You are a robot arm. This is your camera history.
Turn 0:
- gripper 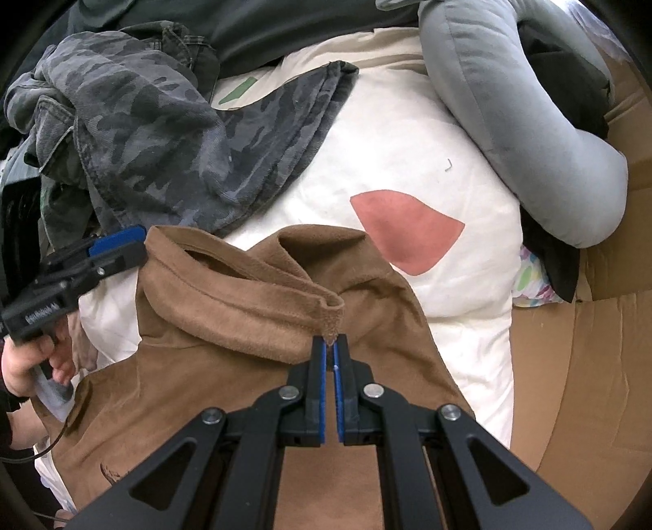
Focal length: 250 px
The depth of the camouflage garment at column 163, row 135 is 15.7 cm.
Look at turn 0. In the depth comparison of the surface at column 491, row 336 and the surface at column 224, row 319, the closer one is the surface at column 224, row 319.
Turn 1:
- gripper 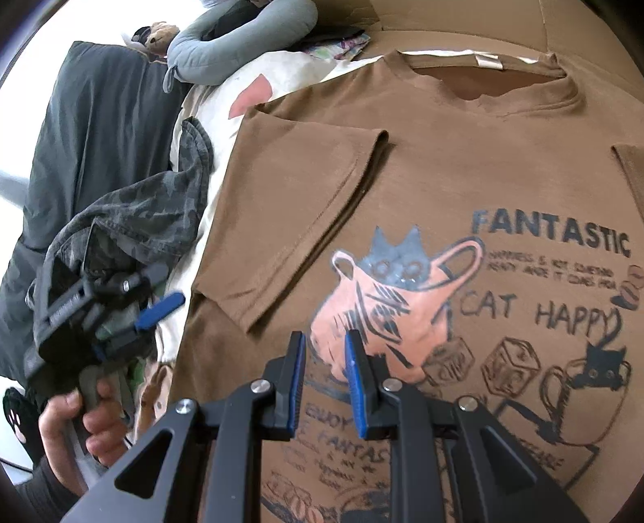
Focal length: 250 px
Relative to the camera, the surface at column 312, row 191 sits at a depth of 18.6 cm.
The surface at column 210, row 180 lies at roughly 29.0 cm from the camera.
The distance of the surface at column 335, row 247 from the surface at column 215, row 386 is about 15.9 cm.
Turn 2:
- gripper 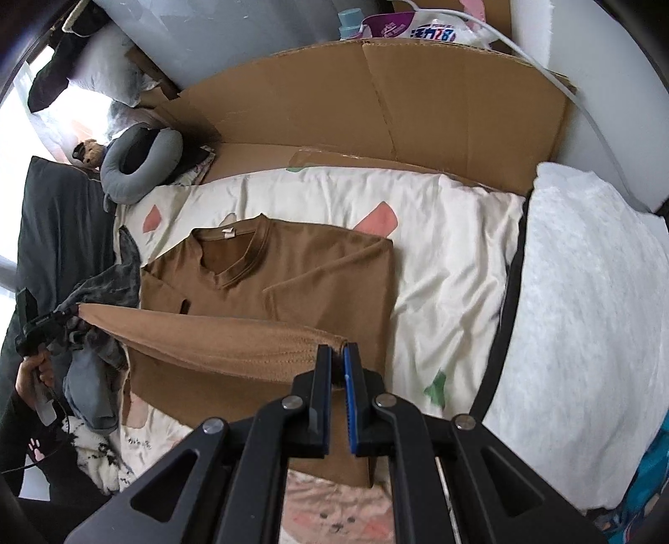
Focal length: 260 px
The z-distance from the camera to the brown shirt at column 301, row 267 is 37.2 cm.
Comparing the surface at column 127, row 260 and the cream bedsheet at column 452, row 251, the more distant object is the surface at column 127, row 260.
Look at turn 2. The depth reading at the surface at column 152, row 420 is 38.7 cm.
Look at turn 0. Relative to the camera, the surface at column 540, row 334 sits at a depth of 19.9 cm.
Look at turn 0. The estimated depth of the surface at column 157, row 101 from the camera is 13.8 cm.
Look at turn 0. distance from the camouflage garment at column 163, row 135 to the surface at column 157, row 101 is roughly 3.4 cm
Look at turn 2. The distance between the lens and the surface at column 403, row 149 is 35.5 cm.
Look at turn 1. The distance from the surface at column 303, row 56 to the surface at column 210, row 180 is 21.5 cm.
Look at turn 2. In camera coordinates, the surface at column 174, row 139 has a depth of 48.5 cm.
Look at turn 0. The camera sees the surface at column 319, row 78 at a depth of 18.3 cm.
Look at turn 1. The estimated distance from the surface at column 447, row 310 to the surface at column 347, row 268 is 6.8 cm.
